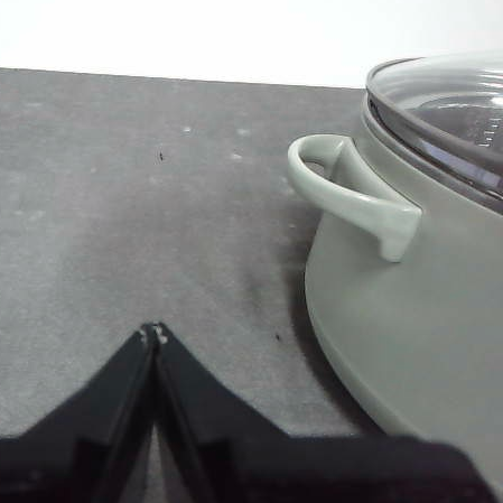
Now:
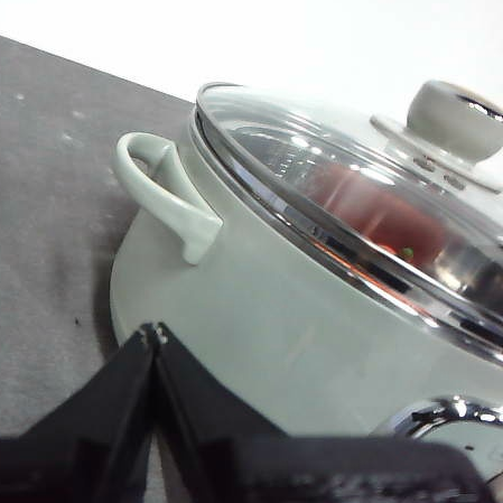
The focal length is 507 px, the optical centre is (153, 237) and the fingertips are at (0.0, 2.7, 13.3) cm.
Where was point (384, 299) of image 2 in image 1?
out of view
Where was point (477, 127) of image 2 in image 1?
out of view
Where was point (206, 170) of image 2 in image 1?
[391, 158]
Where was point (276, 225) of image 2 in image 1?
[489, 204]
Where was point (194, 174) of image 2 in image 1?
[377, 165]
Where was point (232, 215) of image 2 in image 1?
[432, 201]
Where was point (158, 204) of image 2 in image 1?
[342, 205]
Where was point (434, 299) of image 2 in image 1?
out of view
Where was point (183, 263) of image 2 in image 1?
[382, 262]
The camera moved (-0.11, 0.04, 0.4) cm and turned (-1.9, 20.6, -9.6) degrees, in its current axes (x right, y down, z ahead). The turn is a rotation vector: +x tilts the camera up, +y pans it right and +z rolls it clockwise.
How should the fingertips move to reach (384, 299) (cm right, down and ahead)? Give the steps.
In image 1: out of view, so can't triangulate
Depth by eye: about 17.6 cm
Right of the camera = (x - centre x) * depth / focal length = (384 - 153) * 17.6 / 507 = 8.0 cm
Down from the camera = (y - centre y) * depth / focal length = (299 - 237) * 17.6 / 507 = 2.2 cm
From the fingertips = (right, down, depth) - fingertips = (8.0, 2.2, 17.6) - (0.0, 2.7, 13.3) = (8.0, -0.5, 4.3) cm
Would the fingertips close on that exact spot? no
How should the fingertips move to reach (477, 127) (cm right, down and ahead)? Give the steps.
In image 1: out of view, so can't triangulate
Depth by eye: about 22.8 cm
Right of the camera = (x - centre x) * depth / focal length = (477 - 153) * 22.8 / 507 = 14.6 cm
Down from the camera = (y - centre y) * depth / focal length = (127 - 237) * 22.8 / 507 = -4.9 cm
From the fingertips = (right, down, depth) - fingertips = (14.6, -4.9, 22.8) - (0.0, 2.7, 13.3) = (14.6, -7.6, 9.5) cm
Would the fingertips close on that exact spot? no
